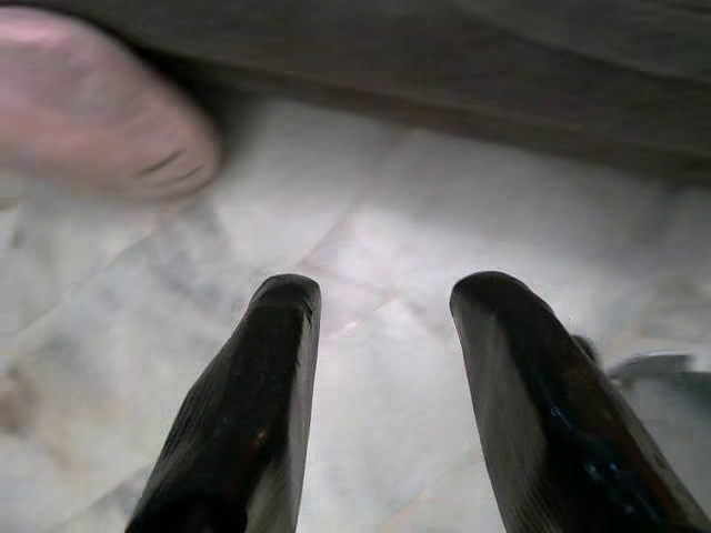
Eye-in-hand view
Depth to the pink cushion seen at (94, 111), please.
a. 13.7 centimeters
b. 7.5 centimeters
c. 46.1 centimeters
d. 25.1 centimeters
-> c.
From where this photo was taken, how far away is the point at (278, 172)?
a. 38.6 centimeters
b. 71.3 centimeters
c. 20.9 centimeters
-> b.
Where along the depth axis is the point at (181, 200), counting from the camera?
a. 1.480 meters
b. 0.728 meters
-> b.
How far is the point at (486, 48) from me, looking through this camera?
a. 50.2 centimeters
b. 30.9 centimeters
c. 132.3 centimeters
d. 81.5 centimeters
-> b.
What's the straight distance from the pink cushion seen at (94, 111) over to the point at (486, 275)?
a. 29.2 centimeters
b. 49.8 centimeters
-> b.
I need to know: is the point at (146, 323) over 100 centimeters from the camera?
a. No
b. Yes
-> a.
